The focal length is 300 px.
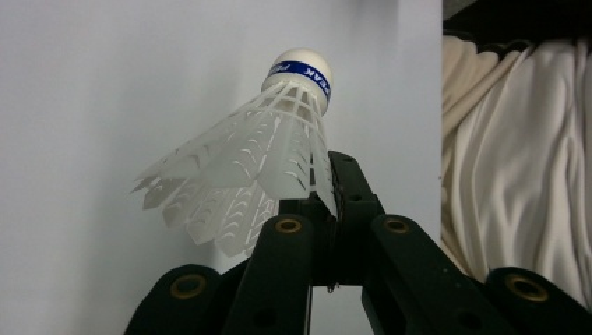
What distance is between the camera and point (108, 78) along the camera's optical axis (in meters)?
0.247

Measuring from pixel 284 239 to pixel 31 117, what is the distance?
26.9 centimetres

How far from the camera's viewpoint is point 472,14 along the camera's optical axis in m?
0.421

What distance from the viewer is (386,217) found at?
0.078 m

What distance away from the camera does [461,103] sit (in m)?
0.341

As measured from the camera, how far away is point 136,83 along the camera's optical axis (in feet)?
0.821

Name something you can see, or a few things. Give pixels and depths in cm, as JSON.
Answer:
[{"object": "white plastic shuttlecock", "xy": [257, 155], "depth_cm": 9.5}]

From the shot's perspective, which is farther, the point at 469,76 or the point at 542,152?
the point at 469,76

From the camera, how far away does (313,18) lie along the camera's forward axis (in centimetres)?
27.9

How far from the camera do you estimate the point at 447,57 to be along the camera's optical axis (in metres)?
0.351

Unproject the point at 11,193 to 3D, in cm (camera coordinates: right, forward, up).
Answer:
(-21.4, 22.7, -1.9)

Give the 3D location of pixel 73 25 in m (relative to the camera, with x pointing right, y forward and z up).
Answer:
(-0.185, 0.249, 0.118)

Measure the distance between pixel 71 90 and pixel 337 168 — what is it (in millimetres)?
246

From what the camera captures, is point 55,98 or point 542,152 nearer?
point 55,98

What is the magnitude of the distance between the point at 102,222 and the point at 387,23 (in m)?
0.303

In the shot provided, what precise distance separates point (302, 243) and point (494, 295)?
3.9 cm

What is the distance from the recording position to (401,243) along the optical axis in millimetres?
68

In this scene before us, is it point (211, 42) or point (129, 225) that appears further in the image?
point (211, 42)
